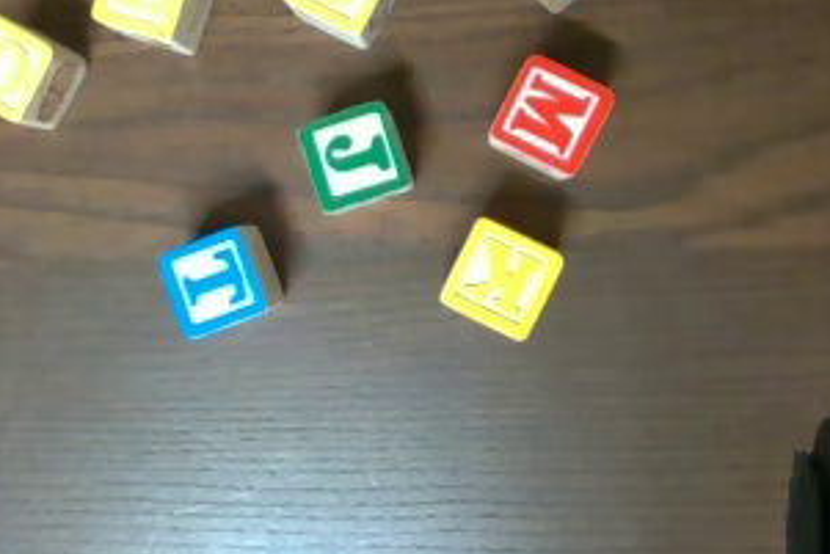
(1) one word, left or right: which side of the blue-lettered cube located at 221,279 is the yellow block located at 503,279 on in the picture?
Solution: Right
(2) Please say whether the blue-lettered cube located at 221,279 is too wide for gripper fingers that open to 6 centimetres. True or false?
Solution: False
